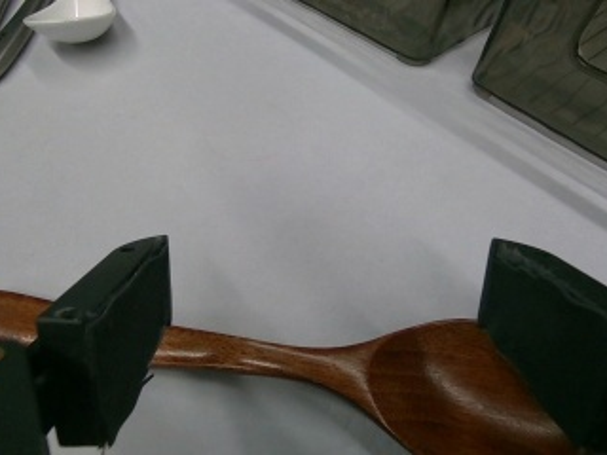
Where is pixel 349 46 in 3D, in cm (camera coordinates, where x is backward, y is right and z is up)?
(-22.2, 2.5, 9.7)

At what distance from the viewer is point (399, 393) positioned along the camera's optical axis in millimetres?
108

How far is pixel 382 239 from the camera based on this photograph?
5.83 inches

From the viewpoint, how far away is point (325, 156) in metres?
0.172

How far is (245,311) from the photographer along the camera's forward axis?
0.128 meters

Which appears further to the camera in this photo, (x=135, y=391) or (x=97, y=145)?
(x=97, y=145)

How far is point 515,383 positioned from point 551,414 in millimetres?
39

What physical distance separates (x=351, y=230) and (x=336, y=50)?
0.118 metres

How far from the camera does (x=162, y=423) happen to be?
4.25 inches

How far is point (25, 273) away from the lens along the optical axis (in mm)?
132

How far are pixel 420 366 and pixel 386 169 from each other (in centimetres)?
8.3

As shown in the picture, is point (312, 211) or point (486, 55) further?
point (486, 55)

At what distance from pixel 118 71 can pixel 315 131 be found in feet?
0.352

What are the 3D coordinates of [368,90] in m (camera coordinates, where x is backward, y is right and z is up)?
(-0.200, 0.031, 0.066)

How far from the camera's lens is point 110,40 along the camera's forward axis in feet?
0.716

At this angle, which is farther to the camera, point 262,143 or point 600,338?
point 262,143

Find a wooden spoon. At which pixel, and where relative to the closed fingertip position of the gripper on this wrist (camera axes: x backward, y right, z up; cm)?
(433, 378), offset (0.1, 3.1, -3.4)

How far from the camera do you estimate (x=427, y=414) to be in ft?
0.348
